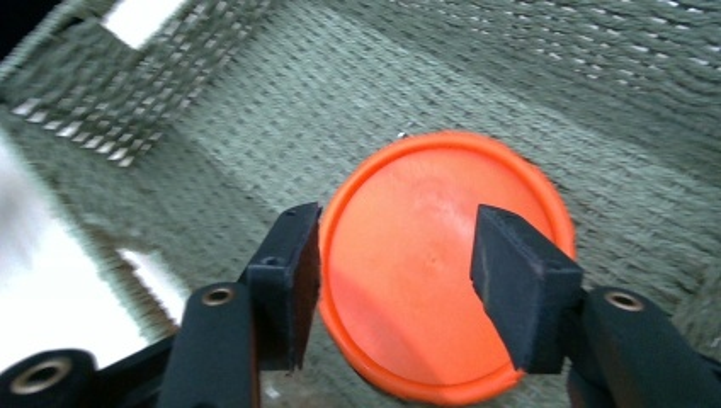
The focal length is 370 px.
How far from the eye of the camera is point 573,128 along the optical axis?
23.3 cm

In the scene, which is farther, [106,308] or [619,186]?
[106,308]

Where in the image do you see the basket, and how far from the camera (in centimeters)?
[255,102], 31.7 centimeters

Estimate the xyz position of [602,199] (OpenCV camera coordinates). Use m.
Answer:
(0.143, -0.002, 0.216)

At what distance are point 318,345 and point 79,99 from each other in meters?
0.245

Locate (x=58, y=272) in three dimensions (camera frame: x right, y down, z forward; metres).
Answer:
(-0.267, 0.061, 0.325)

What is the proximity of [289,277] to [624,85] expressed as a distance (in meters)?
0.248

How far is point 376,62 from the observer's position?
29.4 cm

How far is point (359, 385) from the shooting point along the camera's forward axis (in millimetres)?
221

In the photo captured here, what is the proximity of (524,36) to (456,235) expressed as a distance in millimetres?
140

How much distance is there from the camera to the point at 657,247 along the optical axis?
0.199 metres

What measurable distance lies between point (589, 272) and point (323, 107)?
214 mm

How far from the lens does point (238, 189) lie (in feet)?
0.957

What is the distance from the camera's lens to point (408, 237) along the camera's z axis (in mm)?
225

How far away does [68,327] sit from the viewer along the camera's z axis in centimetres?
30.2

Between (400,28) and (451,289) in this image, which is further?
(400,28)

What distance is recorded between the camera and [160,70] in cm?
29.8

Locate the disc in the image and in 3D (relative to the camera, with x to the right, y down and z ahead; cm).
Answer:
(442, 262), at (4.8, 3.4, 21.5)

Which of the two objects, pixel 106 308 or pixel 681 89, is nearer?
pixel 681 89
